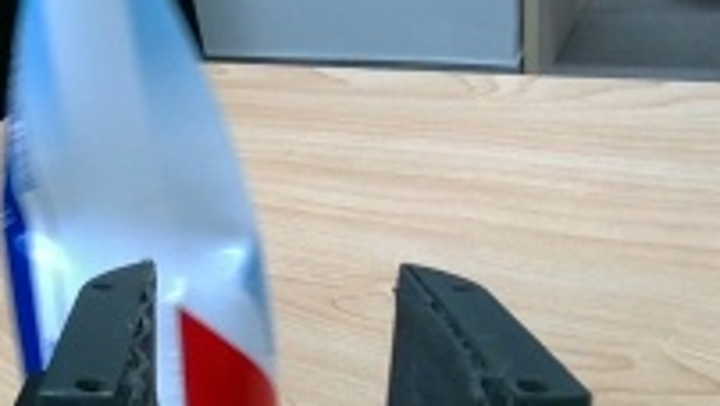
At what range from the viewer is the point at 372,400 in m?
0.262

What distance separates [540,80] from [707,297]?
0.172m

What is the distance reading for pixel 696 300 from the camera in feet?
0.931

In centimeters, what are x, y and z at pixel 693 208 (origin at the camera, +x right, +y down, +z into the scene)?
(12.4, 0.3, 32.4)

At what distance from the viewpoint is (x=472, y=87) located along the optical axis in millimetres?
431

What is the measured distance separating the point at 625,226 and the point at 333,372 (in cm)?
12.8

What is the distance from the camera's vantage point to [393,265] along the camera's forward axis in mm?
318

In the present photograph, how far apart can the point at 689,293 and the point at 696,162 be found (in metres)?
0.081

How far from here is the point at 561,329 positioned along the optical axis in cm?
28.0

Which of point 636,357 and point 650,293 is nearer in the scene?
point 636,357

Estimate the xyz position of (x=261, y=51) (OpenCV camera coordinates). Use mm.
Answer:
(-229, -345, 1804)

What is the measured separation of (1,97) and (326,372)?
63.58 inches

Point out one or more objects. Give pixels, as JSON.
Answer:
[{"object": "toothpaste tube", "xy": [144, 186]}]

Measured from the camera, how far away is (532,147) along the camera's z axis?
0.374m

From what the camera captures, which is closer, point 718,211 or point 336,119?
point 718,211

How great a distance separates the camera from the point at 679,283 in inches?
11.47

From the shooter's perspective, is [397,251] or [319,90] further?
[319,90]

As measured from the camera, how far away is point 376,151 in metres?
0.393
